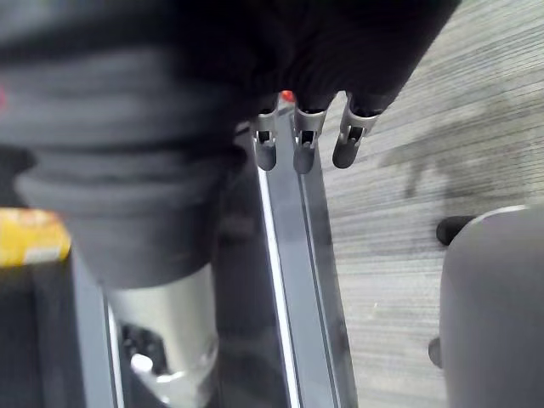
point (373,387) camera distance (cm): 60
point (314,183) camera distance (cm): 64
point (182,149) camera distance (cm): 5
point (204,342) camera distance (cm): 8
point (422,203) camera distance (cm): 55
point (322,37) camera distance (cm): 6
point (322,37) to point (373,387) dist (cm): 74
